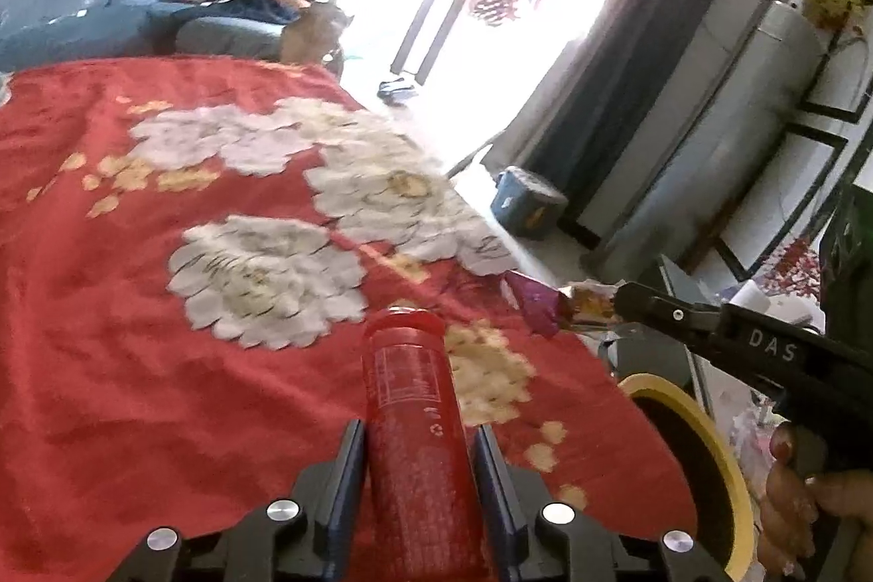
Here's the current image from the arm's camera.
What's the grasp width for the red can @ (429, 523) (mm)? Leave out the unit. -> 27
